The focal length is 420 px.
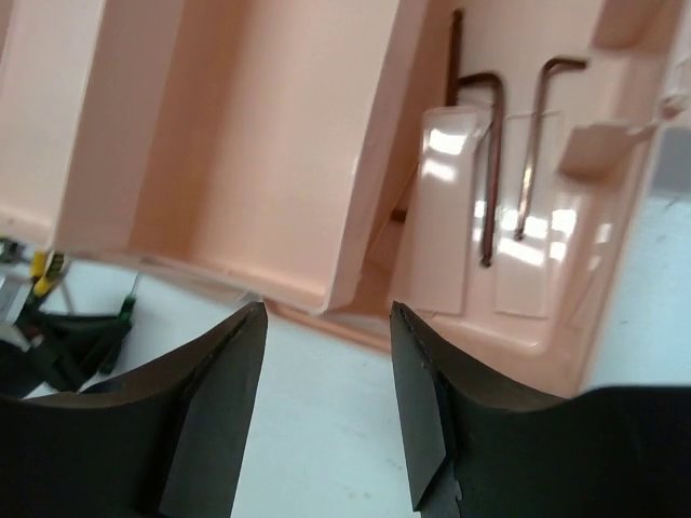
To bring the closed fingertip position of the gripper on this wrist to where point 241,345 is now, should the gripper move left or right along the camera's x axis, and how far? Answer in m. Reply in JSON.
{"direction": "left", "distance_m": 0.022}

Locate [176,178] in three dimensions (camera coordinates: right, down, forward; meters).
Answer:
(-0.123, -0.063, 0.305)

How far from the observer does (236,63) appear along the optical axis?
29.6cm

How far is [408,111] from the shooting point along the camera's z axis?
0.336m

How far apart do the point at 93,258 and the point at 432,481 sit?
223mm

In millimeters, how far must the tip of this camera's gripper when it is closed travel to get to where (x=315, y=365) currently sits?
268

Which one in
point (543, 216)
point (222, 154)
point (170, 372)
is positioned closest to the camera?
point (170, 372)

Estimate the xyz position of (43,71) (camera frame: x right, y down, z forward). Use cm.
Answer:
(-17.7, -11.4, 24.5)

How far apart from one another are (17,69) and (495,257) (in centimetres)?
35.3

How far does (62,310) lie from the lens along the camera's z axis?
0.548m

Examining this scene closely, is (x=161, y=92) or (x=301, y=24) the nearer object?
(x=161, y=92)

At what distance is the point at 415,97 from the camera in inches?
13.30

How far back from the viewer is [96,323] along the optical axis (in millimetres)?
469

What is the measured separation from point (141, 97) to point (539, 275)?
0.298 m

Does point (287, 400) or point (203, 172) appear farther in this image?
point (287, 400)

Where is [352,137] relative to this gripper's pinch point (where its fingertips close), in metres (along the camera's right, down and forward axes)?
(0.010, -0.095, 0.109)

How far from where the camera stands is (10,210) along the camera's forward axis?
0.764ft

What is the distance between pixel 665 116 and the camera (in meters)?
0.217

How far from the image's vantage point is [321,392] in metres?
0.400

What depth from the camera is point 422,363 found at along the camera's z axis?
0.307 feet

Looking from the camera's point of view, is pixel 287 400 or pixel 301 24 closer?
pixel 301 24

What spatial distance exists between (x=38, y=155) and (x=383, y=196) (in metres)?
0.237

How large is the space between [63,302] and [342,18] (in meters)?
0.509

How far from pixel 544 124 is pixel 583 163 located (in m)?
0.055

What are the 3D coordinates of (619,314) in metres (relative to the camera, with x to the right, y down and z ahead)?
(0.203, 0.037, 0.311)

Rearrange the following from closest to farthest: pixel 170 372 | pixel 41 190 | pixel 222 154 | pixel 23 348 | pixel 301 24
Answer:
1. pixel 170 372
2. pixel 41 190
3. pixel 301 24
4. pixel 222 154
5. pixel 23 348

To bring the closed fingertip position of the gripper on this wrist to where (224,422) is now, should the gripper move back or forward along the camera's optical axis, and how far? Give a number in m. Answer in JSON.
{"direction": "back", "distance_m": 0.049}
